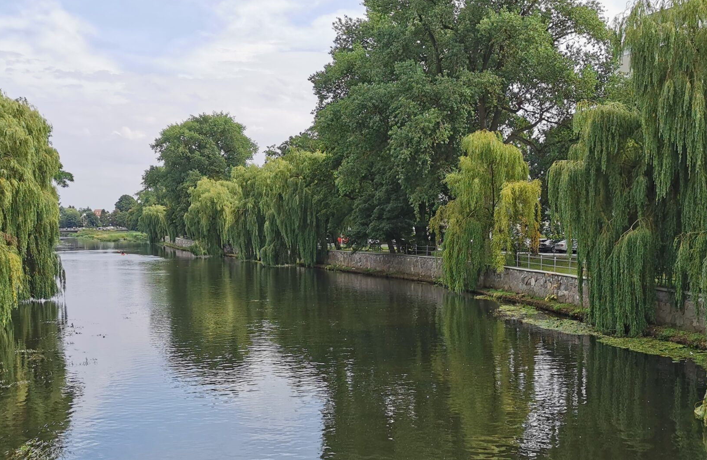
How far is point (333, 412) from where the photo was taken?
14138 millimetres

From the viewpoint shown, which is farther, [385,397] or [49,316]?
[49,316]

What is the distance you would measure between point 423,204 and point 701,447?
31608 millimetres

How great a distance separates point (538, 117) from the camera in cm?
3566

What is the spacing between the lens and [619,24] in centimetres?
1827

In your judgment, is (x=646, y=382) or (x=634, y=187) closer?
(x=646, y=382)

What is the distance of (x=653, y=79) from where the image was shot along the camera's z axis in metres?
17.1

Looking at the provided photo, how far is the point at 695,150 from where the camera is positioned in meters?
16.3

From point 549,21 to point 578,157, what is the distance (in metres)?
16.8

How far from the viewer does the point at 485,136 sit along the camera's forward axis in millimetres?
30926

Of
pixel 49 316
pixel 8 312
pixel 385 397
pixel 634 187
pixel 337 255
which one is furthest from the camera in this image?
pixel 337 255

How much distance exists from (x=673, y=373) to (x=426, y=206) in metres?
24.5

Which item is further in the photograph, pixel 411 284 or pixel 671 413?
pixel 411 284

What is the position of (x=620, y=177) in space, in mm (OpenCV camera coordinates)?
(7368, -1457, 18998)

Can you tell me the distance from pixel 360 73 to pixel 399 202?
789cm

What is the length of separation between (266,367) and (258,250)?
40.1 metres

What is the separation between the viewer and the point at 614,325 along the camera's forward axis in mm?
19784

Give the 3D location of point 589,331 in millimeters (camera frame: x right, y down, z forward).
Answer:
(7245, 3118, 21261)

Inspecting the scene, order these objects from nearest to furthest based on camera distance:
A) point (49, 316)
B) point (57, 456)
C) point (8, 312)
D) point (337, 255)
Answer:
point (57, 456)
point (8, 312)
point (49, 316)
point (337, 255)

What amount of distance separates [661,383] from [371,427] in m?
6.99

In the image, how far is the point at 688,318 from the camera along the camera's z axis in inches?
736

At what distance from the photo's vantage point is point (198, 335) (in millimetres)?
23291

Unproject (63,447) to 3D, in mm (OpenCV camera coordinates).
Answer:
(-4900, 3685, 12328)
